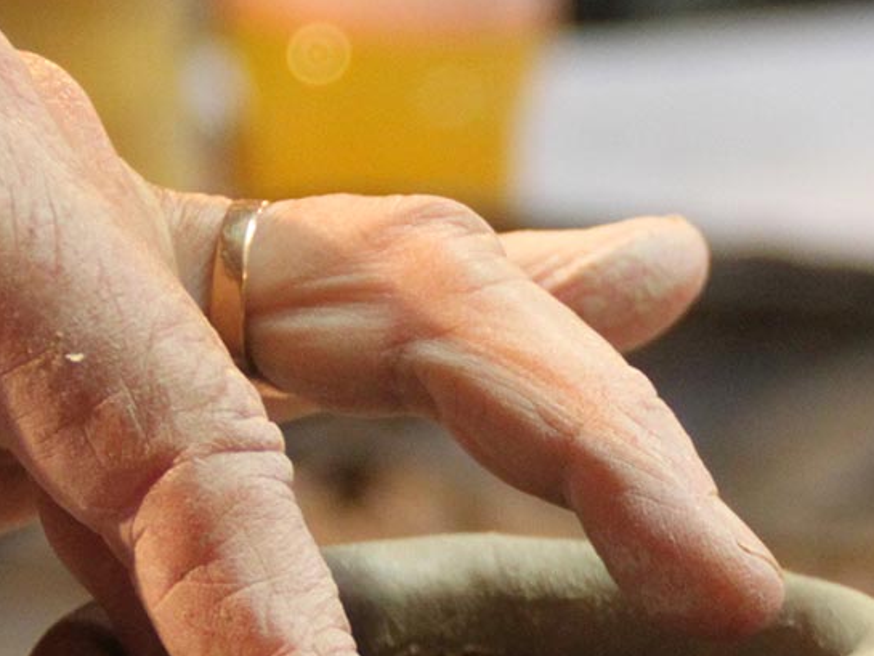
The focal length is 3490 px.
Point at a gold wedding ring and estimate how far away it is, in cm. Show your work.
Position in the image: (233, 278)
Opposite edges: (230, 356), (238, 198)
Apparent size = sqrt((238 - 230)**2 + (356 - 198)**2) = 158 px
Actual size ~ 2.0 cm
Depth = focal length * actual size / apparent size = 3490 * 2.0 / 158 = 44.2 cm
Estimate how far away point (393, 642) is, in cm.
44.0
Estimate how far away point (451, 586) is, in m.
0.44
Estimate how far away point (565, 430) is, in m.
0.41
